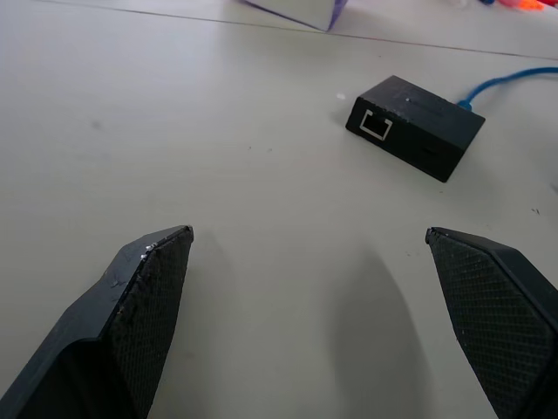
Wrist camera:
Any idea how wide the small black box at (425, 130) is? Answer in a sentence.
The span of the small black box at (425, 130) from edge to edge is 5.3 cm.
